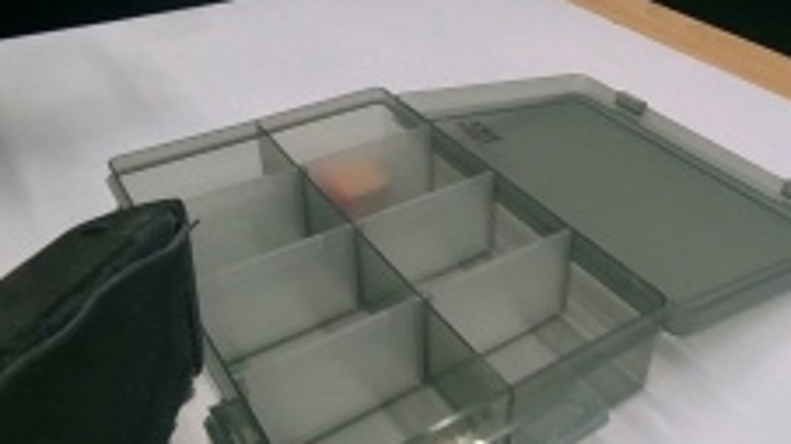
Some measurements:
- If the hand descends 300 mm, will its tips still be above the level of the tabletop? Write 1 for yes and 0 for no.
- 0
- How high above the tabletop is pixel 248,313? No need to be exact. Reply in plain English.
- Pixel 248,313 is 21 mm above the tabletop.
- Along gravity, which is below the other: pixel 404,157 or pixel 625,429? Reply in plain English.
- The one that's lower is pixel 625,429.
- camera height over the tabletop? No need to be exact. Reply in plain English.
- The camera is 208 mm above the tabletop.
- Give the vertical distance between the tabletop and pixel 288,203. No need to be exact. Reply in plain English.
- Pixel 288,203 is 27 mm above the tabletop.
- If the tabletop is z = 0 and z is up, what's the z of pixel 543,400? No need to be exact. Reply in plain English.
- Relative to the tabletop, the height of pixel 543,400 is 35 mm.
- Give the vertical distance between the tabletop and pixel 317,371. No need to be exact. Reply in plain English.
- Pixel 317,371 is 32 mm above the tabletop.
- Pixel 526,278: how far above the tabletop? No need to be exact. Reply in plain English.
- Measured up from the tabletop, pixel 526,278 is at 30 mm.
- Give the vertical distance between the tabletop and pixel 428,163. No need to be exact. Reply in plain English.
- Relative to the tabletop, the height of pixel 428,163 is 24 mm.
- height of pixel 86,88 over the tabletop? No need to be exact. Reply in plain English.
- Measured up from the tabletop, pixel 86,88 is at 0 mm.
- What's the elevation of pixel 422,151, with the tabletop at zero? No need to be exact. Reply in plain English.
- Pixel 422,151 is 31 mm above the tabletop.
